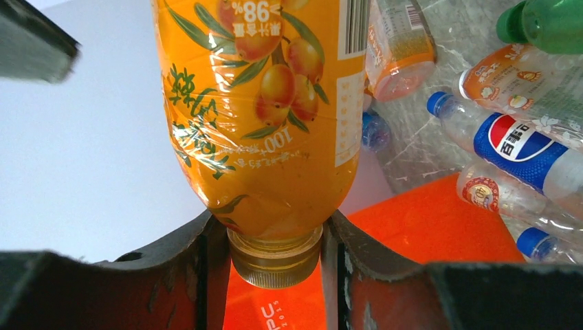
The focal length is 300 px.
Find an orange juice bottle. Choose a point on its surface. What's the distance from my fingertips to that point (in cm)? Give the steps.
Where the fingertips would meet: pixel (278, 201), depth ≈ 14.9 cm
Orange juice bottle: pixel (262, 58), depth ≈ 7.1 cm
Forward = object depth - fingertip depth = 7.1 - 14.9 = -7.8 cm
Right of the fingertips ≈ -0.1 cm
Down from the fingertips ≈ -4.3 cm
Straight-line distance = sqrt(forward^2 + right^2 + down^2) = sqrt((-7.8)^2 + (-0.1)^2 + (-4.3)^2) = 8.9 cm
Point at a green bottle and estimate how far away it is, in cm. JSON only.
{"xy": [541, 23], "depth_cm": 20.2}
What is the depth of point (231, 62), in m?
0.071
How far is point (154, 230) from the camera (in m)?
0.648
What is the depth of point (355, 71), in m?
0.084
